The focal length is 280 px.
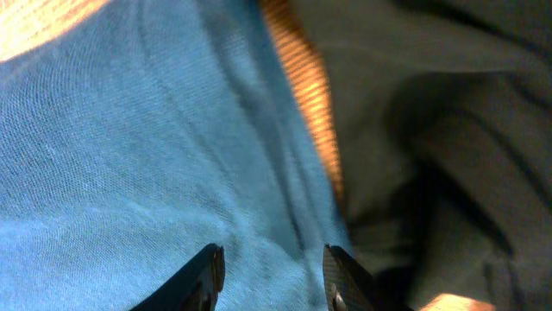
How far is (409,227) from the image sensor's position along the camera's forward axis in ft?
0.317

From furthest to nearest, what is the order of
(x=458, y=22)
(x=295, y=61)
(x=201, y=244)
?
(x=201, y=244)
(x=295, y=61)
(x=458, y=22)

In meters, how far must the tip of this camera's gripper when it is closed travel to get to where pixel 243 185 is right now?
0.030

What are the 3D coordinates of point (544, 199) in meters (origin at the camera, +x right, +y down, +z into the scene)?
(0.077, 0.013, 0.079)

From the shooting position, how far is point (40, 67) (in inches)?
4.23

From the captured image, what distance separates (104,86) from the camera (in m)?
0.106

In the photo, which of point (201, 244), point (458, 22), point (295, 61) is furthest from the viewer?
point (201, 244)

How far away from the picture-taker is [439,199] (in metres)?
0.088

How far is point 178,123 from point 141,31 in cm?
3.4

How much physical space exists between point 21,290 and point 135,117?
0.120 m

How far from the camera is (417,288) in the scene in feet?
0.299

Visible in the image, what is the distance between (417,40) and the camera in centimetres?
8.0

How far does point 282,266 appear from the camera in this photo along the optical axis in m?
0.118

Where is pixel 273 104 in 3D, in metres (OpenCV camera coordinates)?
(0.000, -0.018, 0.101)

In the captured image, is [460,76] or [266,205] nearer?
[460,76]

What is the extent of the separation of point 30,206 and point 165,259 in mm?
65

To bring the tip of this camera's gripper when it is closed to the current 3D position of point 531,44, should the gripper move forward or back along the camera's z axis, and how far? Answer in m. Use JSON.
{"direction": "back", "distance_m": 0.021}

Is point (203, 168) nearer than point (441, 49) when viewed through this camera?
No

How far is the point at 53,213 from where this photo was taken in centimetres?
12.5

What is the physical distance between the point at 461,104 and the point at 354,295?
0.207ft

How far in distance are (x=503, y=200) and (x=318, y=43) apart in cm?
7.3

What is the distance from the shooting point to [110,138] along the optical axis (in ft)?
0.369

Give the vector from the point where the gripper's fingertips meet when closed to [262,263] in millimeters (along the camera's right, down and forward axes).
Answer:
(-4, 12, 25)

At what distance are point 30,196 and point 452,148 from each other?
0.168m

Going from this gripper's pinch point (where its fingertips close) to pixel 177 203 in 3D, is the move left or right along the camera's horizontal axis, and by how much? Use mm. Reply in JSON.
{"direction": "left", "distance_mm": 39}

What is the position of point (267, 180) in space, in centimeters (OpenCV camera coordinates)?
(-0.2, 1.0, 10.9)

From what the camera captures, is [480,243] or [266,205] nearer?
[480,243]
